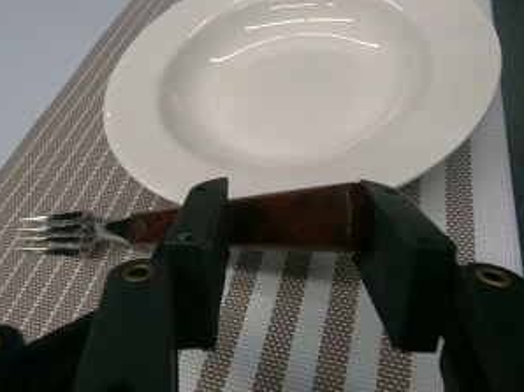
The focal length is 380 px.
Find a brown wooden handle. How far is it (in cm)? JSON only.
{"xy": [310, 220], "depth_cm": 9.5}
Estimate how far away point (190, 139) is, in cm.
21.1
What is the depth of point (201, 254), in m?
0.074
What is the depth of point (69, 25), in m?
0.361
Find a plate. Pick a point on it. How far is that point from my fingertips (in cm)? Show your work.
Where the fingertips would meet: pixel (284, 210), depth ≈ 11.2 cm
Plate: pixel (308, 79), depth ≈ 24.0 cm
Ahead = object depth - fingertip depth = 24.0 - 11.2 = 12.8 cm
Right of the fingertips ≈ 2.6 cm
Down from the fingertips ≈ -7.2 cm
Total distance = sqrt(ahead^2 + right^2 + down^2) = sqrt(12.8^2 + 2.6^2 + (-7.2)^2) = 14.9 cm
